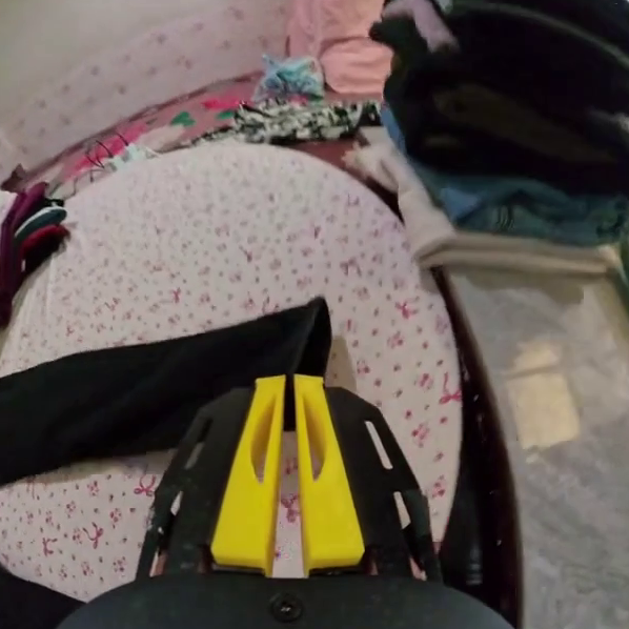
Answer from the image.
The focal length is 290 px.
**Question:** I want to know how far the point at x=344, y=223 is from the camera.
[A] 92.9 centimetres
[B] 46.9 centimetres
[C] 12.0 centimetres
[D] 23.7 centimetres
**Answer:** B

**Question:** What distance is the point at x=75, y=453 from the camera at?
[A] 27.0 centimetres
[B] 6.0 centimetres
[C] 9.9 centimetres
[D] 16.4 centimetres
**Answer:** A

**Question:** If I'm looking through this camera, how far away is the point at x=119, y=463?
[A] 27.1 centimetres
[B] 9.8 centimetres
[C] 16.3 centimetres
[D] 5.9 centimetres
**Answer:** A

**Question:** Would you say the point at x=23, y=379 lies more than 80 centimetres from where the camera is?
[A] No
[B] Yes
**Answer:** A

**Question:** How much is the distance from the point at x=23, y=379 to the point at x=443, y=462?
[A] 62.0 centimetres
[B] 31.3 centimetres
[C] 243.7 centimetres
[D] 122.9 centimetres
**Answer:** A

